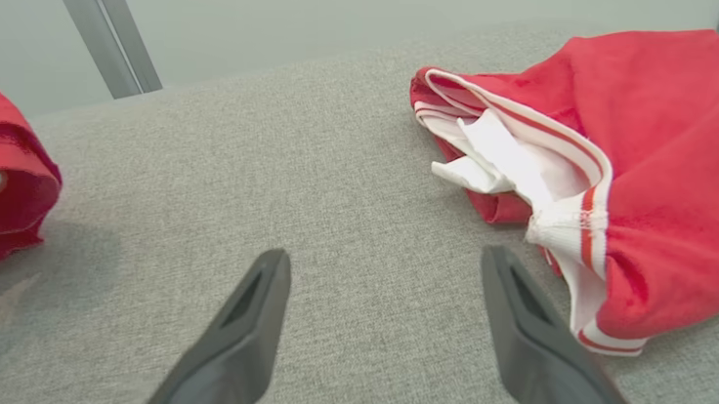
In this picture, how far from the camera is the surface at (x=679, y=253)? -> 0.154 meters.
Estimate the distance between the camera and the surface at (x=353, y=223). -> 0.232 meters.
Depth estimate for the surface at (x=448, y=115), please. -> 0.268 meters.
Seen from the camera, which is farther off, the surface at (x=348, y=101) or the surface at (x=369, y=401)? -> The surface at (x=348, y=101).
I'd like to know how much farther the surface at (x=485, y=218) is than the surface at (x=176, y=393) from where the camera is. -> 0.151 meters.
